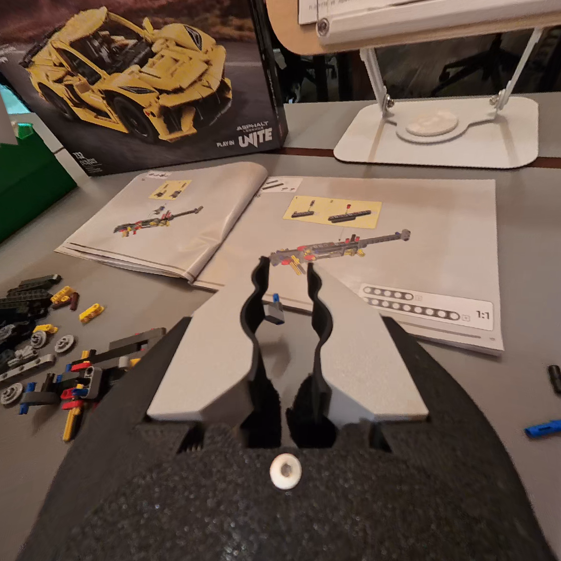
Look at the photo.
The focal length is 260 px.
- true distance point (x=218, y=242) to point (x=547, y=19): 31.5cm
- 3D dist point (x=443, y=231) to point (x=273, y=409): 21.6cm
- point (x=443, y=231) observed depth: 23.8cm
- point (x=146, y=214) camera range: 38.6cm
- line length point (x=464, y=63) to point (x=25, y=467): 259.1cm
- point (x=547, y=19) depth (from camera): 18.5cm
